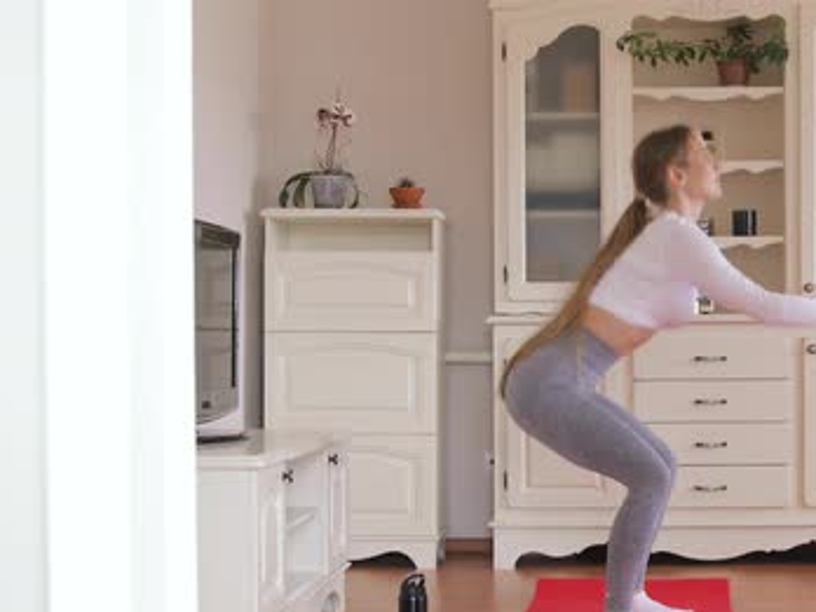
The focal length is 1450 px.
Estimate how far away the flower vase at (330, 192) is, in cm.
540.6
